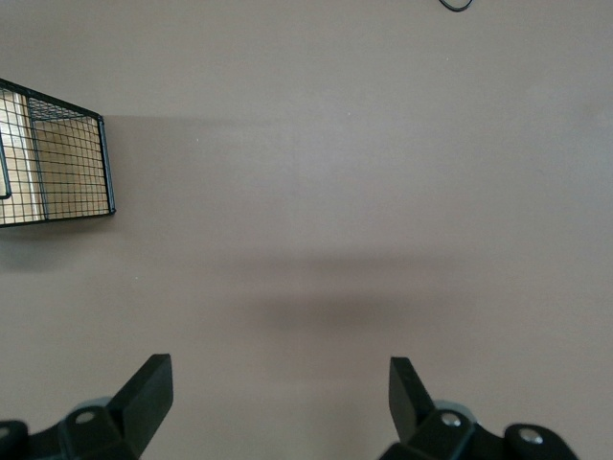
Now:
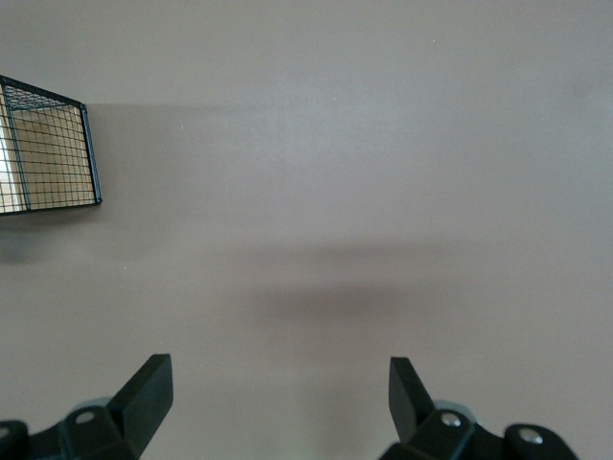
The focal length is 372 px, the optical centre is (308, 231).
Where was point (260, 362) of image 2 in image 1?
[269, 375]
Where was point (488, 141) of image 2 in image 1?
[501, 157]
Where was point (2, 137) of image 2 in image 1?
[24, 148]
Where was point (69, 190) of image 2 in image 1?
[85, 200]
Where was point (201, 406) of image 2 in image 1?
[209, 419]
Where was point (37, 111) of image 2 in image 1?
[57, 122]
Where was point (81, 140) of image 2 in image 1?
[98, 151]
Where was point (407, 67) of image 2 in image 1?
[421, 84]
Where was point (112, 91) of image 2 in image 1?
[130, 103]
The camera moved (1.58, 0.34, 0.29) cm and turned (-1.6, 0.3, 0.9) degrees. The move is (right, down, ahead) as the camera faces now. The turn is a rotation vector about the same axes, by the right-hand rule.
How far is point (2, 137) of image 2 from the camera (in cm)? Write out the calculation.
Match in image 1: (24, 148)
Lens distortion: small
With the camera's turn undone = (24, 148) rotated by (1.6, -0.3, -0.9) degrees = (18, 141)
Parallax in x = 18 − 2 = 16 px
Pixels from centre = 18 − 308 = -290 px
Depth = (focal length × move right − pixels from centre × move ahead) / parallax = (372 × 1.58 − (-290) × 0.29) / 16 = (587.76 − (-84.1)) / 16 = 671.86 / 16 = 42.0 cm
